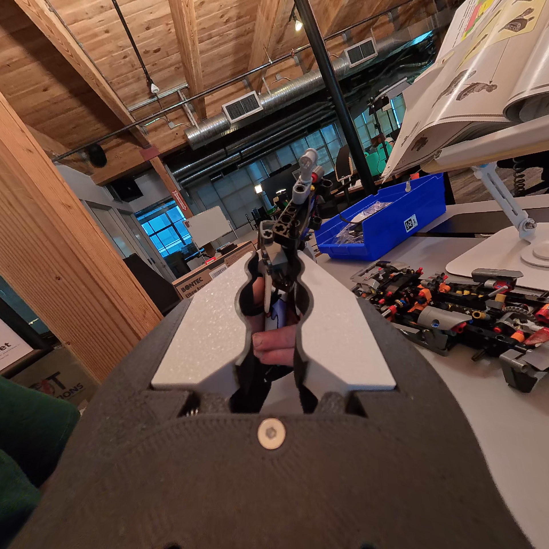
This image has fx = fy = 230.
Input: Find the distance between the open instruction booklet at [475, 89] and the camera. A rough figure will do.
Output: 265 millimetres
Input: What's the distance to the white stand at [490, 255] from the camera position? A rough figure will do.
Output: 359 millimetres
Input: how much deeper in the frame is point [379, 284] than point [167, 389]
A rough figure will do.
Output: 290 millimetres
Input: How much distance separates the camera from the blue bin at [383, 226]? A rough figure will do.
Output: 525 millimetres
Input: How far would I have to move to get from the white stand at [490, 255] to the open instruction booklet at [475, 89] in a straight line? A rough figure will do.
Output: 232 millimetres
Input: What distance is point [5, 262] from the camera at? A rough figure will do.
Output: 518 millimetres
